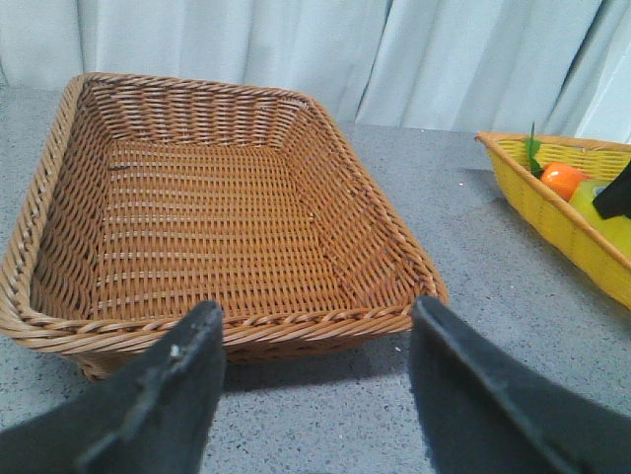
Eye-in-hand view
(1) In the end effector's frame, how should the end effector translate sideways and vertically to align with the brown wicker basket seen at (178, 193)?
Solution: left by 114 mm and down by 56 mm
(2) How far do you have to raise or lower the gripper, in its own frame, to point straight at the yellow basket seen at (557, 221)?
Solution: down by 95 mm
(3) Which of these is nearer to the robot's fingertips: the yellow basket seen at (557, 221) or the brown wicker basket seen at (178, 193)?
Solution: the brown wicker basket
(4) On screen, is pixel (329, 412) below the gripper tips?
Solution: yes
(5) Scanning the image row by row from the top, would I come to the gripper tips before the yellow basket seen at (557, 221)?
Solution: no
